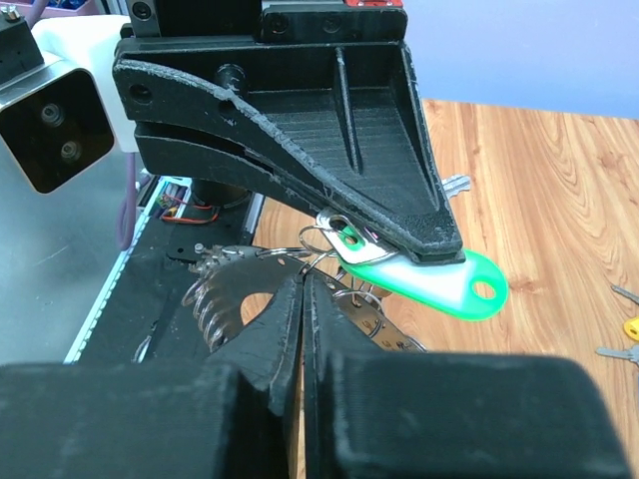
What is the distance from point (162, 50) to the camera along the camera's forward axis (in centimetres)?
13.4

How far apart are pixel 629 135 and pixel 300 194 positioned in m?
0.652

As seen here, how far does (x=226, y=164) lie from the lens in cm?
15.7

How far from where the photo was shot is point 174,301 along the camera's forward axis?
40.4 cm

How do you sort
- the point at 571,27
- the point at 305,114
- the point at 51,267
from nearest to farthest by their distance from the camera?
the point at 305,114, the point at 51,267, the point at 571,27

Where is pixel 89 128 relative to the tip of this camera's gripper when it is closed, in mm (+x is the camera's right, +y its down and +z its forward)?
(-82, -62, 19)

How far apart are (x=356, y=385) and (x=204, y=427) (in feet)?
0.039

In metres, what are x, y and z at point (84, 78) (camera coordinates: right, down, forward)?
(-0.089, -0.061, 0.158)

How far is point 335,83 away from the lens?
5.85 inches

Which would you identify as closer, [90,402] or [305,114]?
[90,402]

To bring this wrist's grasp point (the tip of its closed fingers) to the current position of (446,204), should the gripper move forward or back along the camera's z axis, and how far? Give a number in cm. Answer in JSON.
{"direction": "back", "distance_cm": 2.4}

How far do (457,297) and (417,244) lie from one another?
0.017m

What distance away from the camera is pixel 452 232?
0.395ft

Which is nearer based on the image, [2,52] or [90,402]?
[90,402]

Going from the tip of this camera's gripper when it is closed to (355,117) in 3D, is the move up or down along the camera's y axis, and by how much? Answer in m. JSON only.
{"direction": "up", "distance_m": 0.059}

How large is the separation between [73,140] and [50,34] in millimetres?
38

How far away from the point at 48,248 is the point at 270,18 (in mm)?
412

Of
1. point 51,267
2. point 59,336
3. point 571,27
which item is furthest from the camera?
point 571,27

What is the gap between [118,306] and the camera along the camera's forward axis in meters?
0.398

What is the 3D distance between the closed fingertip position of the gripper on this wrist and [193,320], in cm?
27.3

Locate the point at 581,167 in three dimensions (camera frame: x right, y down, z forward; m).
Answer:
(0.337, -0.093, 0.558)

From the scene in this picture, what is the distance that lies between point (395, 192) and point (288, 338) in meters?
0.059

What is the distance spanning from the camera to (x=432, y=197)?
0.417ft

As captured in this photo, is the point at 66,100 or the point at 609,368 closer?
the point at 66,100

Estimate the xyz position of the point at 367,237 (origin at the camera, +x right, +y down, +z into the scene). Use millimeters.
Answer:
(14, -1, 126)

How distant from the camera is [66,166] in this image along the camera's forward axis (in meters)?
0.167

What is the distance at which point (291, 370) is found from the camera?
7.7cm
